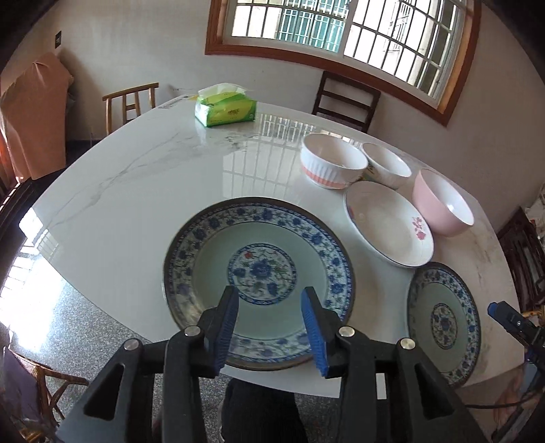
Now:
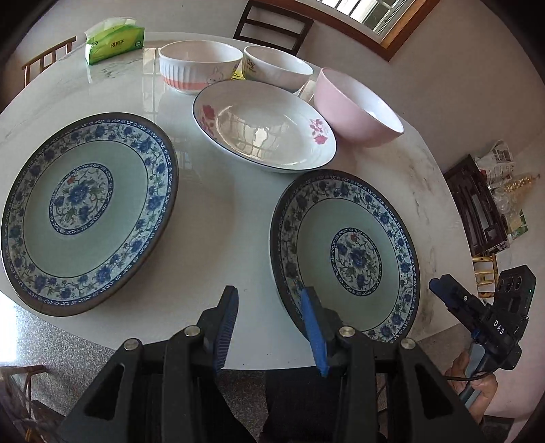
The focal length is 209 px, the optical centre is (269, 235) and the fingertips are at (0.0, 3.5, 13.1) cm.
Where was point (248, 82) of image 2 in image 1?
[371, 185]
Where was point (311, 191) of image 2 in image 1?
[421, 280]
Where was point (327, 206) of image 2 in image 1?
[428, 289]
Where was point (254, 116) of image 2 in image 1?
[378, 216]
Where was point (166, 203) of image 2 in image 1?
[350, 291]
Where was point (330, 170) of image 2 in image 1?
[430, 263]
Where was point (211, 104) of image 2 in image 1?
[351, 205]
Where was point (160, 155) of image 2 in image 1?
[333, 250]
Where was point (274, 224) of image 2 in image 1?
[407, 307]
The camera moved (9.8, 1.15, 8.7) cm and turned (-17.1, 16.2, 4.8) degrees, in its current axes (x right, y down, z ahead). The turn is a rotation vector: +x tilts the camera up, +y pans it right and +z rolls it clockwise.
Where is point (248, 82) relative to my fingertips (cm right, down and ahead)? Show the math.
In image 1: (371, 185)
Lens distortion: too large to triangulate
Depth ≈ 22.8 cm
Right of the camera ≈ -2.9 cm
Down from the camera ≈ -20.7 cm
From the fingertips = (right, down, depth) - fingertips = (-2.9, -20.7, 22.8) - (0.0, 3.5, 13.1) = (-2.9, -24.2, 9.7) cm
Between the fingers? no
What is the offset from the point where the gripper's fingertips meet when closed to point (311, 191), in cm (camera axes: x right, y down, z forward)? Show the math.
In image 1: (421, 280)
Lens distortion: too large to triangulate
Depth ≈ 19.9 cm
Right of the camera = (x - centre x) × depth / focal length = (311 - 269) × 19.9 / 209 = 4.0 cm
Down from the camera = (y - centre y) × depth / focal length = (191 - 235) × 19.9 / 209 = -4.2 cm
From the fingertips = (right, down, depth) - fingertips = (4.0, -4.2, 19.9) - (0.0, 3.5, 13.1) = (4.0, -7.7, 6.8) cm
Between the fingers? no
